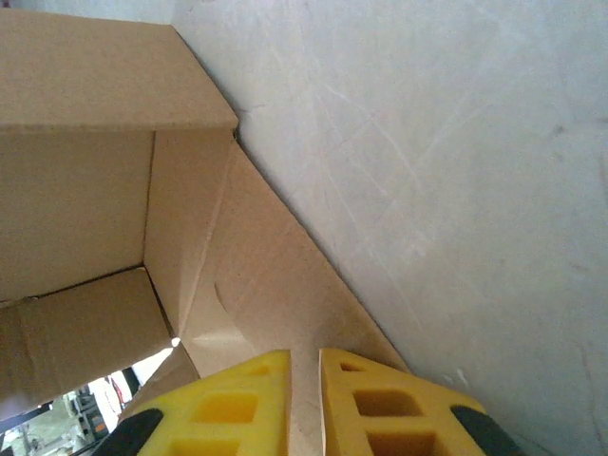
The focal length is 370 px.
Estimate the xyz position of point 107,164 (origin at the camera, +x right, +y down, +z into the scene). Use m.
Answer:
(-0.073, -0.025, 0.142)

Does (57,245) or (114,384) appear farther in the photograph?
(114,384)

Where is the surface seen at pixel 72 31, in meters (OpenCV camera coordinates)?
(-0.059, -0.051, 0.096)

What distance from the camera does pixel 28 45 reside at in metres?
0.087

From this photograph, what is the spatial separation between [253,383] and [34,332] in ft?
0.517

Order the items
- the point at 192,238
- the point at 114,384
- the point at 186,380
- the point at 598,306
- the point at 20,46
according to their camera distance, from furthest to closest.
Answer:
the point at 114,384, the point at 186,380, the point at 192,238, the point at 20,46, the point at 598,306

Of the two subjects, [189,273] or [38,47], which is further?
[189,273]

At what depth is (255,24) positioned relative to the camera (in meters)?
0.087

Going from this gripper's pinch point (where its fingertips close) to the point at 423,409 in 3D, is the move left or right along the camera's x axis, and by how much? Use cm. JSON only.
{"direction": "right", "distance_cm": 2.0}

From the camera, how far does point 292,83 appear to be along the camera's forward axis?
0.082m

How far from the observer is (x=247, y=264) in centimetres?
11.8

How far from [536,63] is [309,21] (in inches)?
1.73

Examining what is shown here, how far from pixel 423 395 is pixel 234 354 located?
0.319ft

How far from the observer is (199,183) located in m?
0.128

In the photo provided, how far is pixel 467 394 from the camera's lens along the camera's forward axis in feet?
0.227

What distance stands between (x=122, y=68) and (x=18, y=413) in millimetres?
164

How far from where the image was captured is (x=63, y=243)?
162 millimetres

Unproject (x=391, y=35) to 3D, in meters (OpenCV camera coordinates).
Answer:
(0.015, -0.032, 0.061)

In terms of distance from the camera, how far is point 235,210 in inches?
4.49

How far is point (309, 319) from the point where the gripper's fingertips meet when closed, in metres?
0.013

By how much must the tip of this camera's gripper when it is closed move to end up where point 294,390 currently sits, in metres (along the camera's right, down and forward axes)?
(-0.003, 0.016, 0.026)

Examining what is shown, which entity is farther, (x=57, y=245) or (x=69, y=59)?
(x=57, y=245)

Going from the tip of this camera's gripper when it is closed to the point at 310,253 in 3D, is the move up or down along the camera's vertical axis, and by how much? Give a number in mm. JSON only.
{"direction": "up", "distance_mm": 29}

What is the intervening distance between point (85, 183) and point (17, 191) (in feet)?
0.072

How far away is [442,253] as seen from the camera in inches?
2.56

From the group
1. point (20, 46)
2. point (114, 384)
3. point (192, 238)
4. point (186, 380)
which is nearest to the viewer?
point (20, 46)

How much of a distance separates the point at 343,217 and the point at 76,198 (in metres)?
0.117
